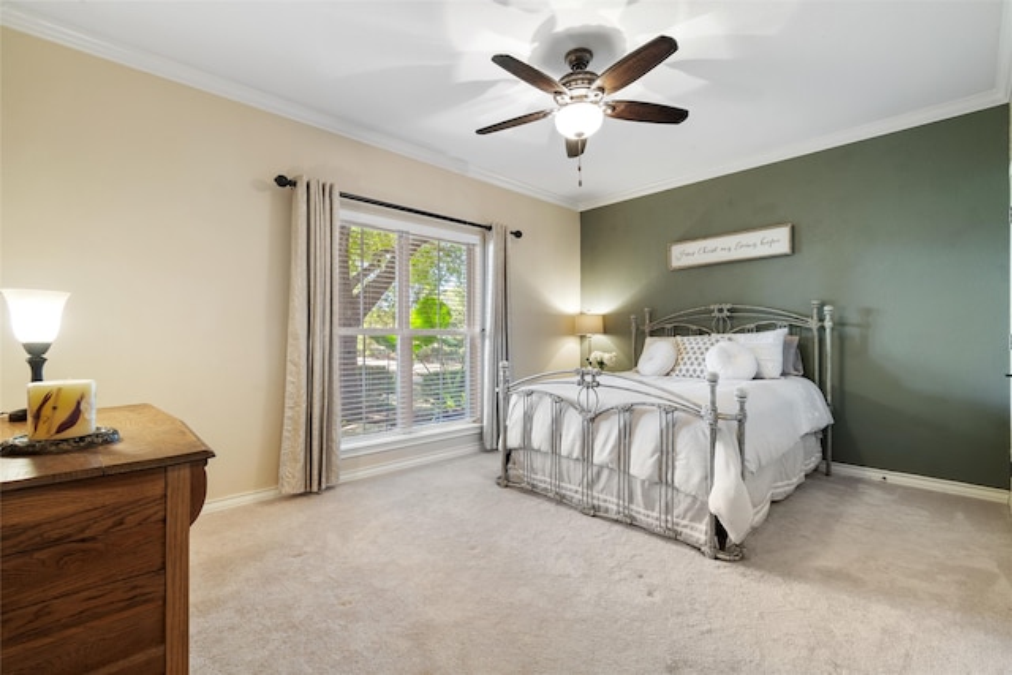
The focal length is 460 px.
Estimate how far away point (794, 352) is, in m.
3.701
